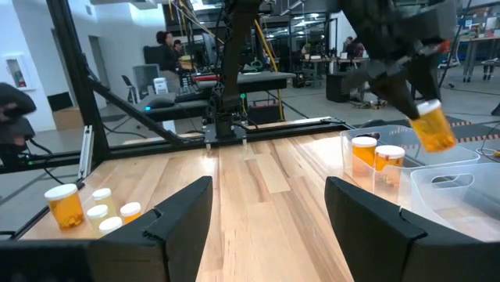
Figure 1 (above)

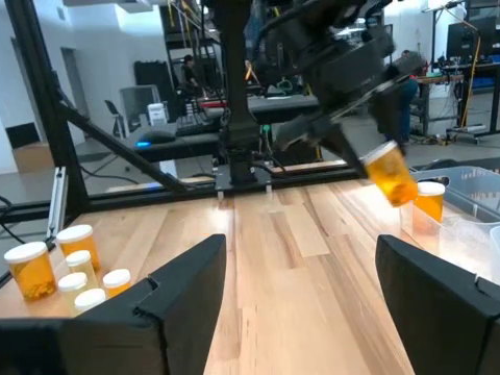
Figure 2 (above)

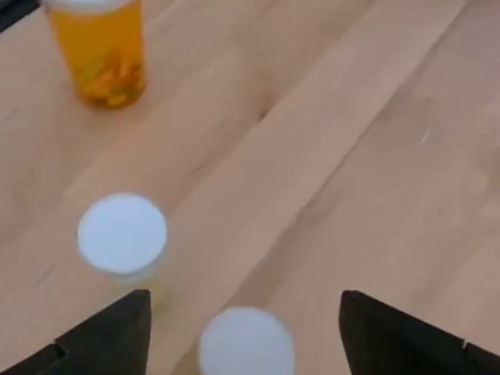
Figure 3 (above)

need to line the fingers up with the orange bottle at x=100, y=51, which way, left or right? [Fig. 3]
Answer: Left
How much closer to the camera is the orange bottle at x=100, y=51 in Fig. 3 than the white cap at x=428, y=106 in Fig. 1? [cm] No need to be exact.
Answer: 18 cm
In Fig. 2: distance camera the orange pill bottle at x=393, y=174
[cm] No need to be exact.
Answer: Approximately 38 cm
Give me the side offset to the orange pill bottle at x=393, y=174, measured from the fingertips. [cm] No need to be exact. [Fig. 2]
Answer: Right by 12 cm
